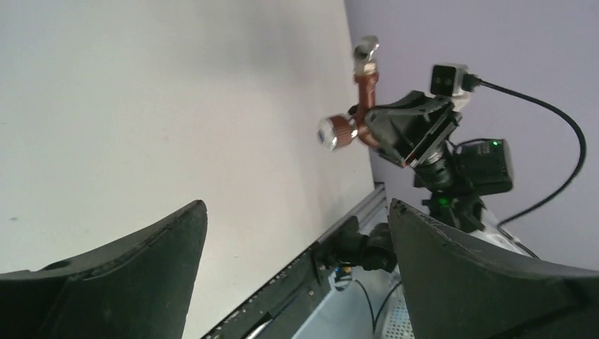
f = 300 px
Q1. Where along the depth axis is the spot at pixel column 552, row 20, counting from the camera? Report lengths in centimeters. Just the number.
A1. 60.6

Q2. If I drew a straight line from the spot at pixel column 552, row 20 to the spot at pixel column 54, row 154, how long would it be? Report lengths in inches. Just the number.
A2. 33.6

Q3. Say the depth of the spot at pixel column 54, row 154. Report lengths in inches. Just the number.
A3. 10.8

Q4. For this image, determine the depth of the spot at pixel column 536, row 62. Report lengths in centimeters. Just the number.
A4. 63.7

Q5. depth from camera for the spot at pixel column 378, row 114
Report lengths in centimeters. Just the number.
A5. 34.3

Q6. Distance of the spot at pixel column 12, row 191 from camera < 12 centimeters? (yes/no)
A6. no

